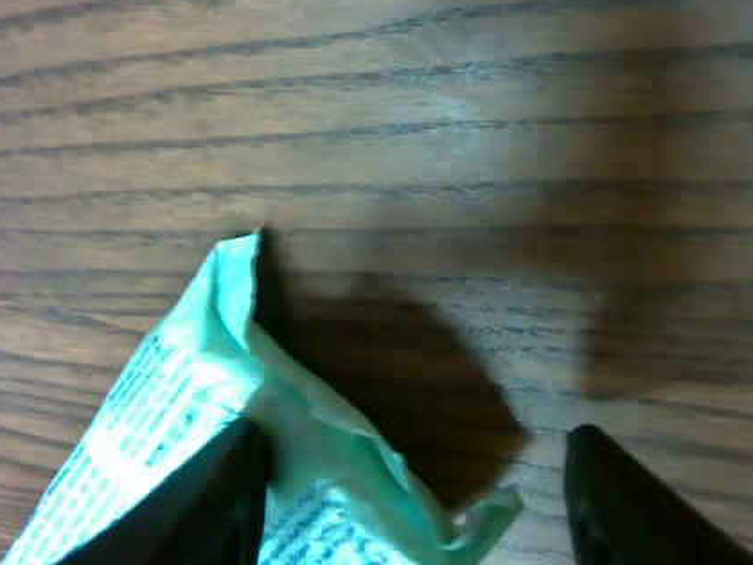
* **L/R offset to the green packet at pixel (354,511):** 0.5 inches left
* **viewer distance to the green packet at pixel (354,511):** 3.6 inches
